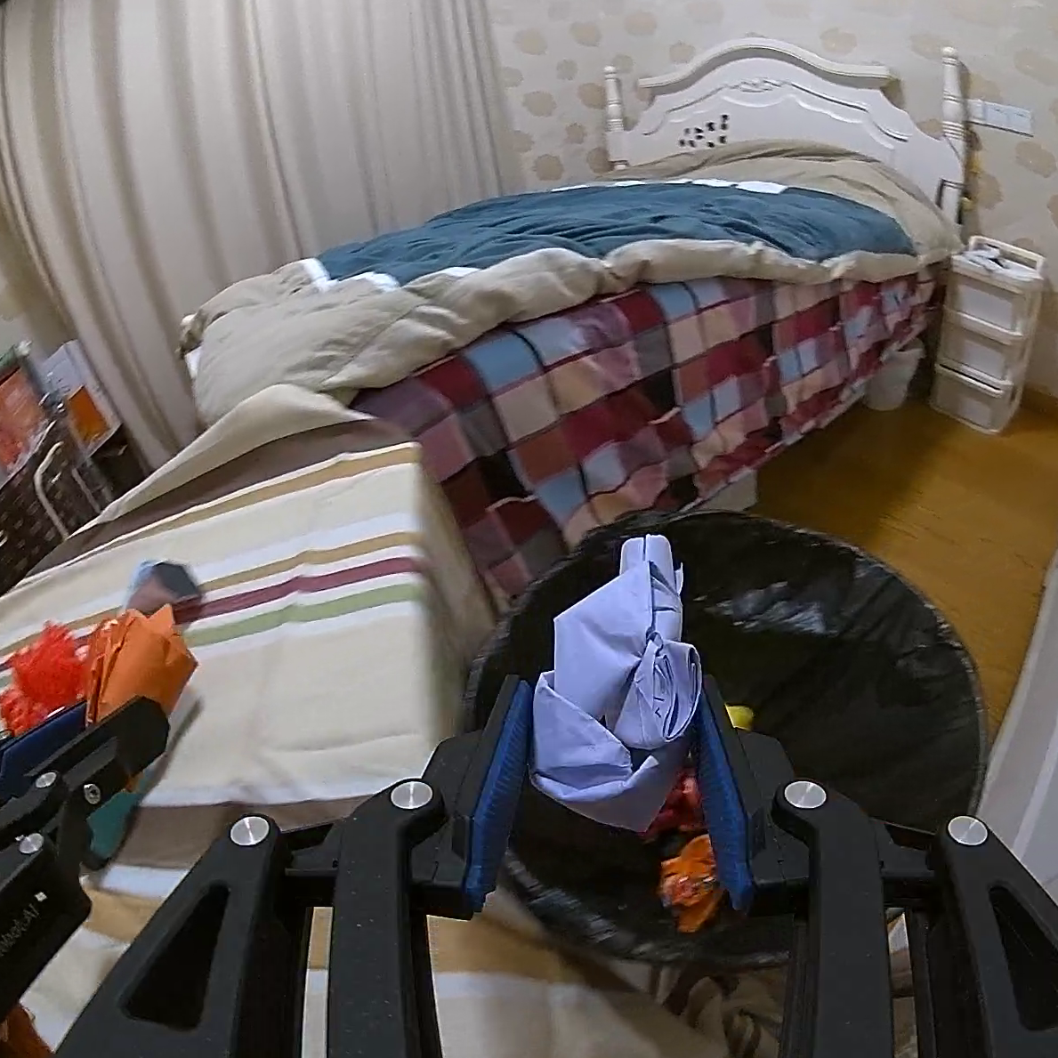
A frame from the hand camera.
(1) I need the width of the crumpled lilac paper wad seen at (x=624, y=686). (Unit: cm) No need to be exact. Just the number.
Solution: 3
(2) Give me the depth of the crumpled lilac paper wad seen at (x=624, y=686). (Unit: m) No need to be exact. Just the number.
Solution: 0.11
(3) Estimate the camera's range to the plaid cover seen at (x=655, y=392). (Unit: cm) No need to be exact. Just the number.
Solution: 68
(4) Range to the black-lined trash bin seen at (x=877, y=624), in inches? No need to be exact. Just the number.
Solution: 12
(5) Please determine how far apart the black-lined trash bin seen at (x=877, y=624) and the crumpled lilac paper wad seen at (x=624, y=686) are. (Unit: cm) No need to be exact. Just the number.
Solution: 25
